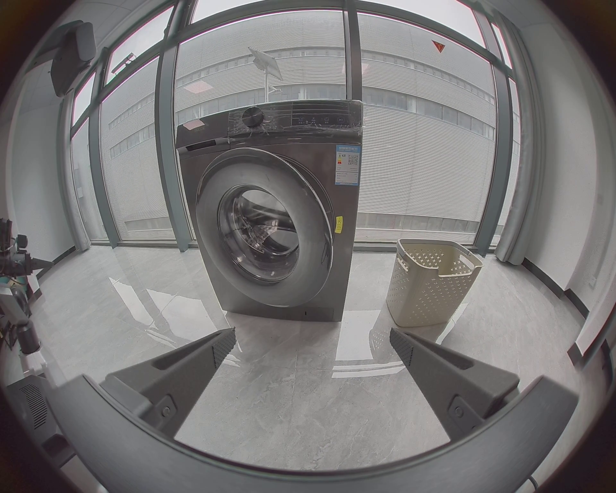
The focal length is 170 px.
From the viewpoint of this shot, is the spot at x=195, y=276 under 2300 millimeters away? Return a boolean.
True
How far back from the lens is the spot at x=314, y=94?
Approx. 902 millimeters.
Estimate the distance that separates the basket near x=434, y=282 and the machine near x=269, y=224.
Approx. 645 millimeters.
Estimate, in the real 3D scene, the distance from the spot at x=314, y=94 to the spot at x=227, y=229.
Approx. 1091 millimeters.
which of the basket near x=434, y=282 and the spot at x=330, y=120 does the camera see from farther away
The basket near x=434, y=282.
What's the spatial distance between the spot at x=330, y=120 and the spot at x=221, y=217?
Approx. 454 millimeters.
